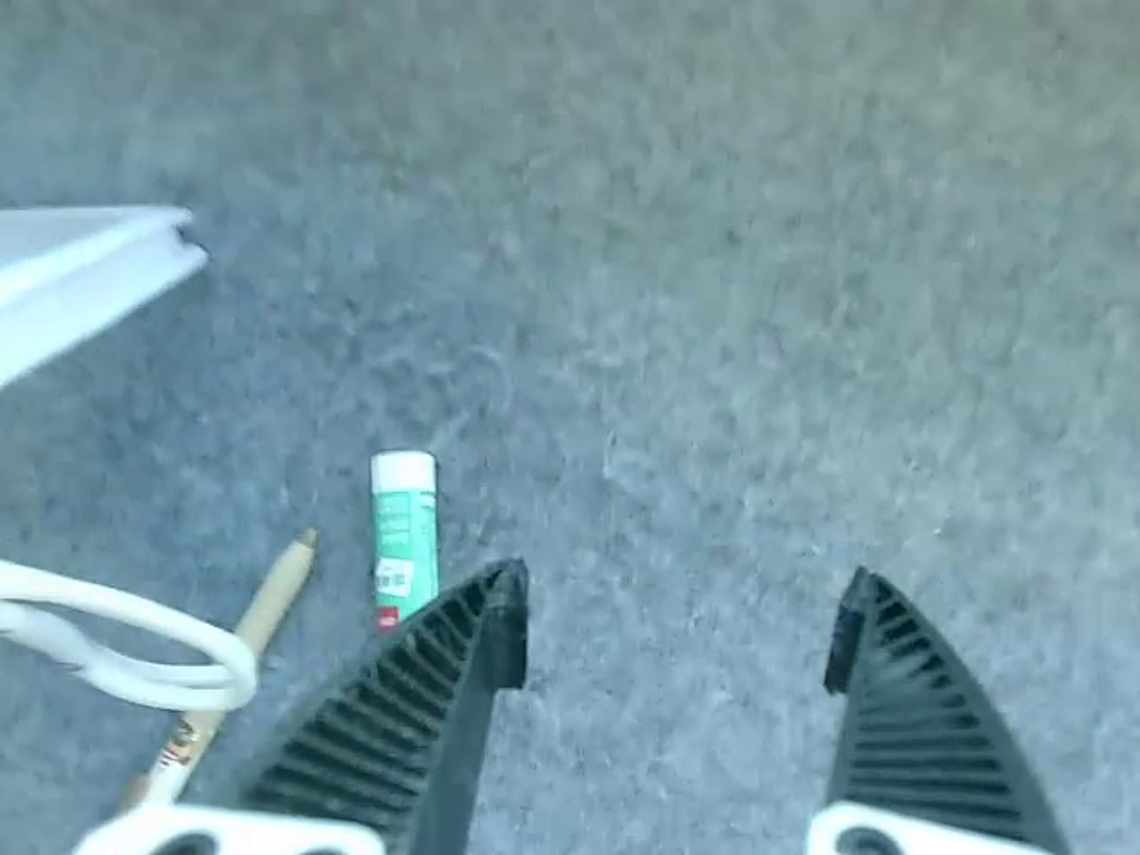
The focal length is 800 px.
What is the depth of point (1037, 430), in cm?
26.7
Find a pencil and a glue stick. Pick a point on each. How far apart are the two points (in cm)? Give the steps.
Pencil: at (276, 594), depth ≈ 25.3 cm
Glue stick: at (405, 537), depth ≈ 24.7 cm
Difference across the image ≈ 4.6 cm
Depth difference = 25.3 - 24.7 = 0.6 cm
Total distance = sqrt(difference across the image^2 + depth difference^2) = sqrt(4.6^2 + 0.6^2) = 4.6 cm
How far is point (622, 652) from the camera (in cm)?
25.4
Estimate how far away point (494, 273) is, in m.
0.284
